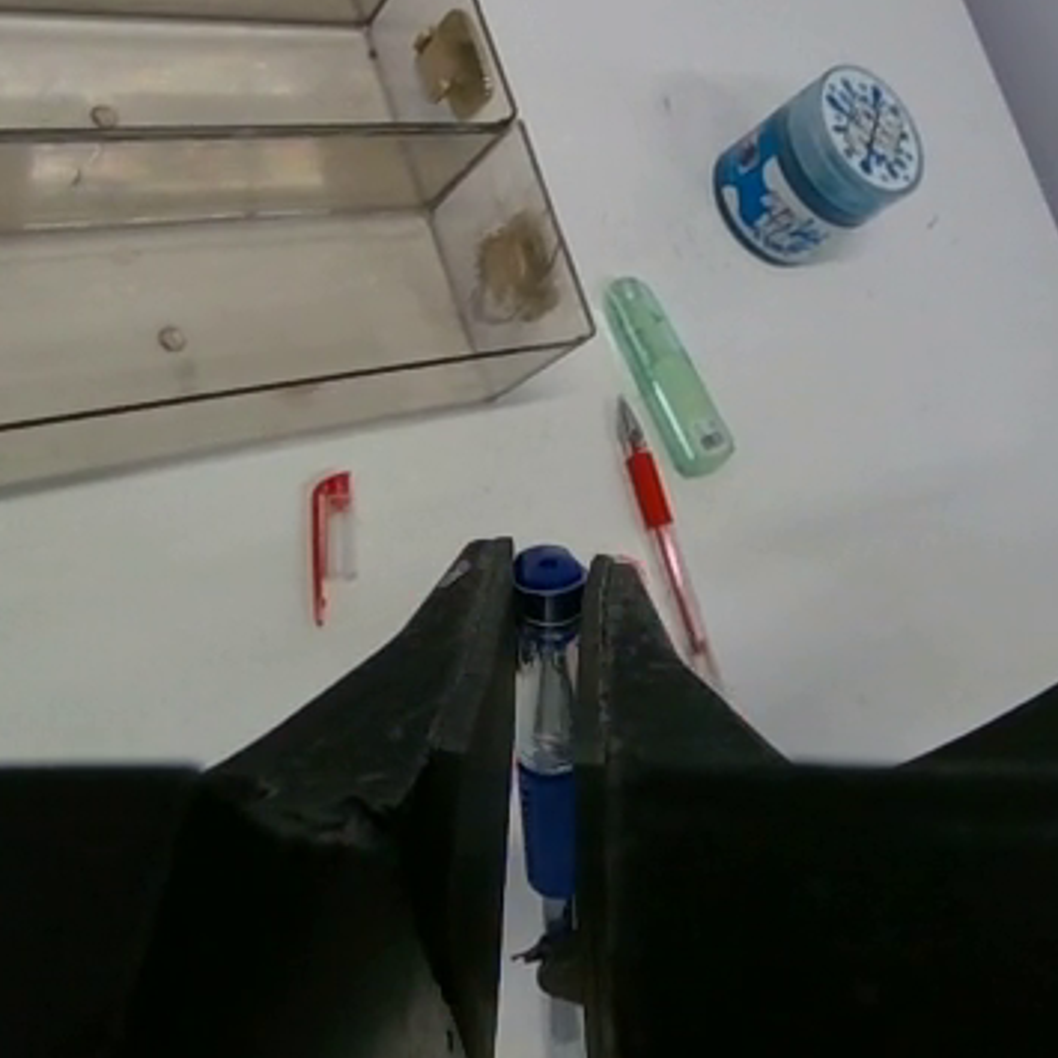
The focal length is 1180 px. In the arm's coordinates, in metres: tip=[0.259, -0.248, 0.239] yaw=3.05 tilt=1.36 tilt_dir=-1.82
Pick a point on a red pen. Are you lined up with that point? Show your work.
Red pen: at (642, 469)
Going straight down, the gripper lands at: (104, 790)
Gap right in the image ≈ 0.174 m
Gap up in the image ≈ 0.136 m
Image right, in the arm's axes = (cos(yaw), sin(yaw)) = (cos(3.05), sin(3.05)) = (-0.996, 0.091)
Image up, in the arm's axes = (-sin(yaw), cos(yaw)) = (-0.091, -0.996)
Move = gap right × image right + gap up × image up = 0.174 × (-0.996, 0.091) + 0.136 × (-0.091, -0.996) = (-0.186, -0.120) m
New position = tip + move = (0.259, -0.248) + (-0.186, -0.120) = (0.073, -0.368) m
Length of the move = √((-0.186)² + (-0.120)²) = 0.221 m
Lined up (within 0.02 m)? 0.221 ≥ 0.02, so no
